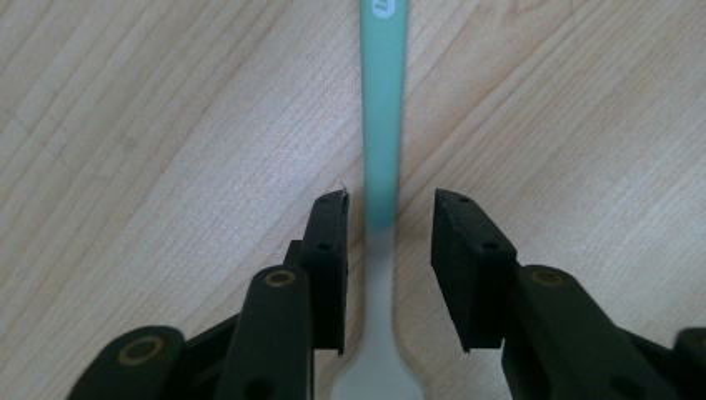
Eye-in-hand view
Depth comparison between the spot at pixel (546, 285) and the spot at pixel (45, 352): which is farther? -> The spot at pixel (45, 352) is more distant.
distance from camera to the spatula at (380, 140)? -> I'd say 116 mm.
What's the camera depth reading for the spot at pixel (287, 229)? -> 123 mm or so.
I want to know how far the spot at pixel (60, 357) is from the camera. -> That's 132 mm.
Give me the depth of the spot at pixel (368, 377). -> That's 126 mm.
